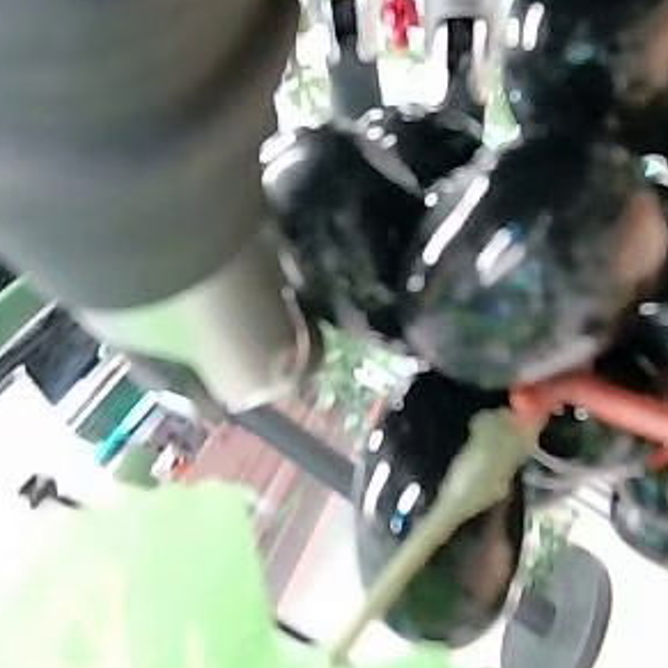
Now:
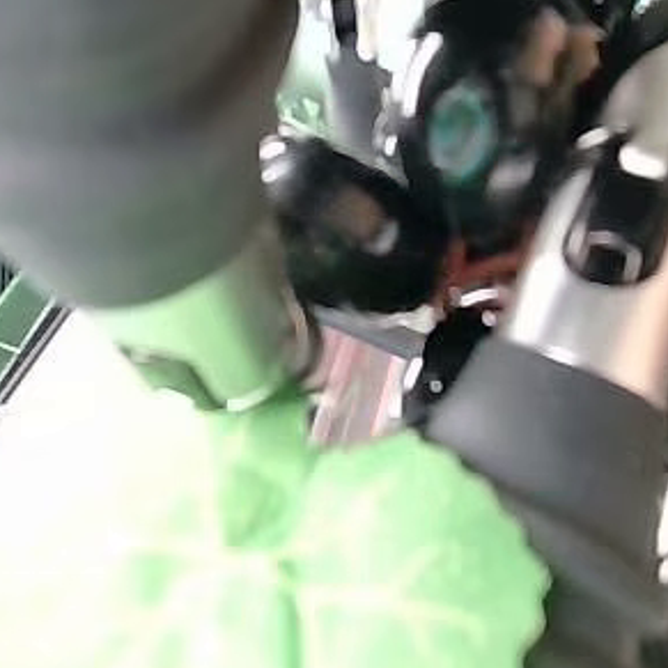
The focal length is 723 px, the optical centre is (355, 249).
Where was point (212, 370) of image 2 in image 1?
on the gripper
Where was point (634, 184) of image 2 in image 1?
moved
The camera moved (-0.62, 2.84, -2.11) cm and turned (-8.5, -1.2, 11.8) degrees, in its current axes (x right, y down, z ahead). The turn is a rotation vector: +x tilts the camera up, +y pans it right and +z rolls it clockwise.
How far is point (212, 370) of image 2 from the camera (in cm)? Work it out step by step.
Same point in image 1: it moves with the camera, so can't triangulate
Estimated depth ≈ 8.5 cm
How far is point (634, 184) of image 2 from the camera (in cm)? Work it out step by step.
Same point in image 1: it moved, so can't triangulate
Estimated depth ≈ 8.5 cm
